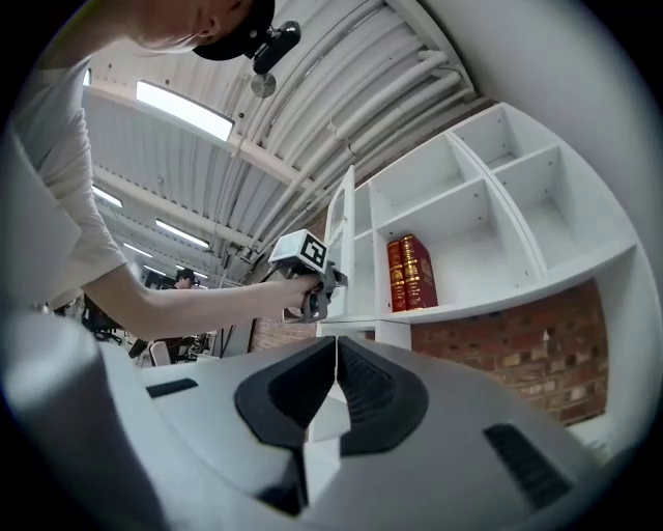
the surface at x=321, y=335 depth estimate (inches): 23
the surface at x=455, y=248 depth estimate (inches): 21
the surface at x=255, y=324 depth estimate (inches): 88
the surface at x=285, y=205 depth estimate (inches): 72
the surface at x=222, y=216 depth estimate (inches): 100
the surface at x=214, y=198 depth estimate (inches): 84
